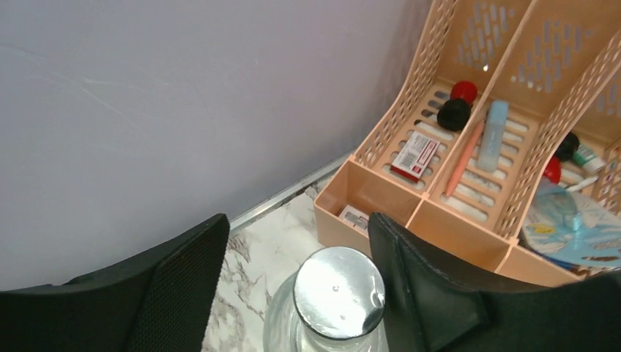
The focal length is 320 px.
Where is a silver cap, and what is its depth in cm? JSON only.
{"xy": [339, 282], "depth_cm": 10.9}
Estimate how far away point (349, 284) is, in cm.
10.9
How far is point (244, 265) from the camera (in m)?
0.357
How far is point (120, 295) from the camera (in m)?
0.066
